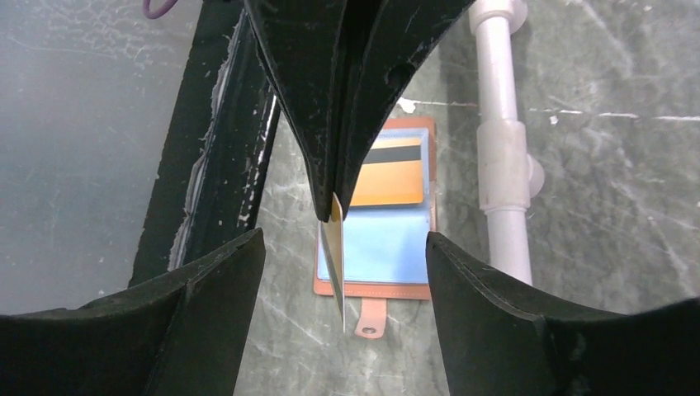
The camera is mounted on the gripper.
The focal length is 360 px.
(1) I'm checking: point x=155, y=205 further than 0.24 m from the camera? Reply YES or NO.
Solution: YES.
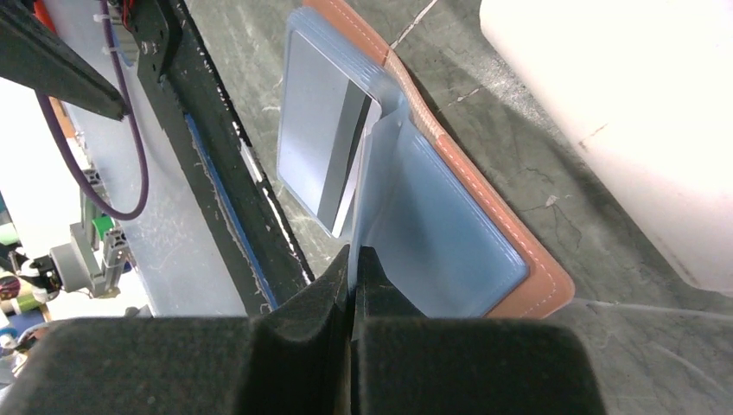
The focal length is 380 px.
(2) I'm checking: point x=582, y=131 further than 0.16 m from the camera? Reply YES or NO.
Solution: NO.
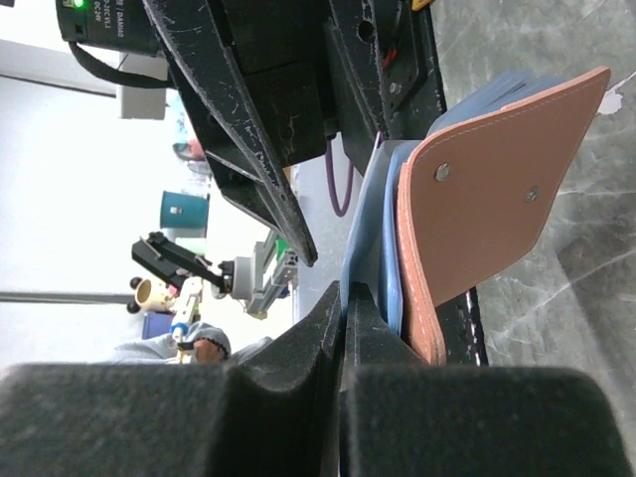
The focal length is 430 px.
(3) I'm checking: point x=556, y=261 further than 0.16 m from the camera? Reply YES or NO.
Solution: YES.
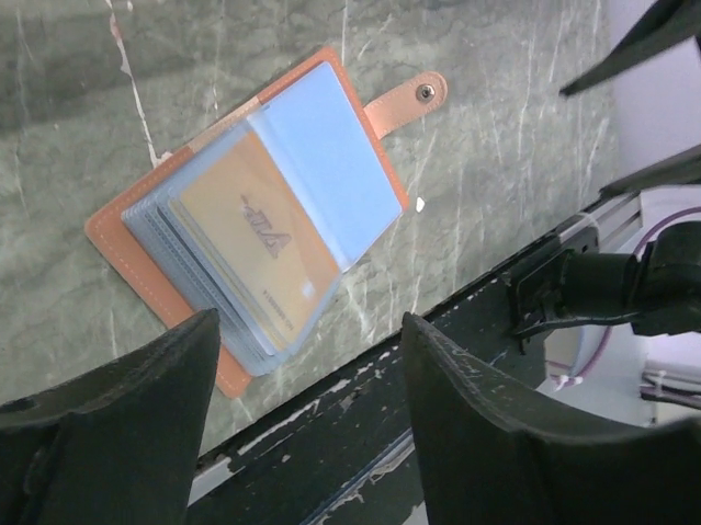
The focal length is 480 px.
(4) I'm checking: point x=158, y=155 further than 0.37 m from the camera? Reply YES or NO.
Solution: NO.
